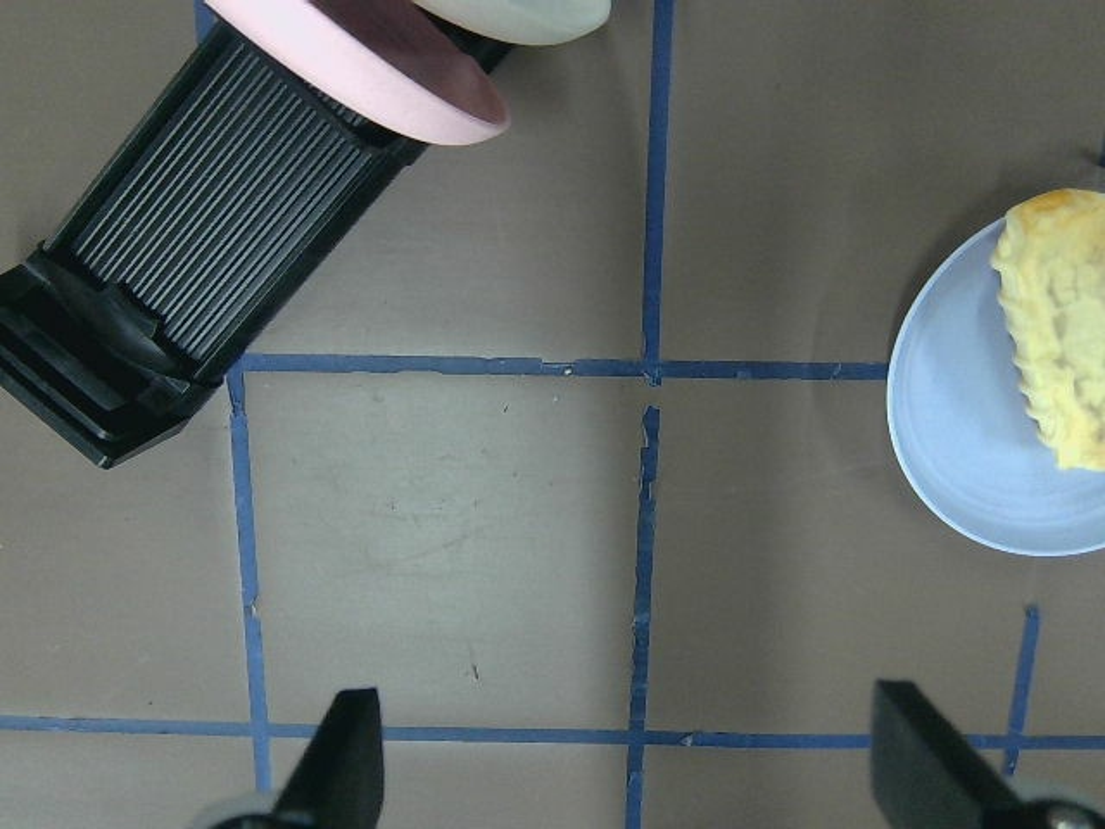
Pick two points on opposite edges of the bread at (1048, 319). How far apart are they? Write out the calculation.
Physical size ~ 13.3 cm
Edges: (1048, 194), (1048, 444)
Apparent size = 444 - 194 = 250 px
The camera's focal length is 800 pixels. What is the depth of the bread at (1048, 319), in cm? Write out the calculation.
Distance = focal length * physical size / apparent size = 800 * 13.3 / 250 = 42.6 cm
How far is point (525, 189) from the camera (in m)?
0.436
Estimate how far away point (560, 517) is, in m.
0.479
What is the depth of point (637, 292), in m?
0.448
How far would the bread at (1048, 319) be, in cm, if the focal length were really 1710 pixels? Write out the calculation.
Distance = focal length * physical size / apparent size = 1710 * 13.3 / 250 = 91.0 cm
